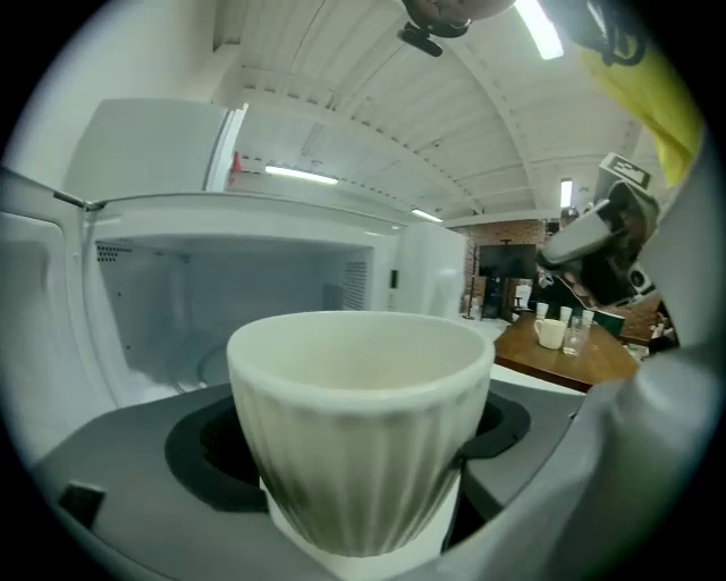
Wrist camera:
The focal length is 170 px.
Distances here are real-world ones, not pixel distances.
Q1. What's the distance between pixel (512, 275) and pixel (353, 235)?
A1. 419.8 cm.

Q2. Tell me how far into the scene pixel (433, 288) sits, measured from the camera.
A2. 18.8 cm.

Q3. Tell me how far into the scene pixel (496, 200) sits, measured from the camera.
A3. 331.4 cm.

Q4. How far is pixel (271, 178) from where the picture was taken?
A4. 279.6 cm.

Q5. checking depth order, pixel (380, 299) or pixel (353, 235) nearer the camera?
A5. Pixel (353, 235).

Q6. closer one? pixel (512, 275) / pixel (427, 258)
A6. Pixel (427, 258).

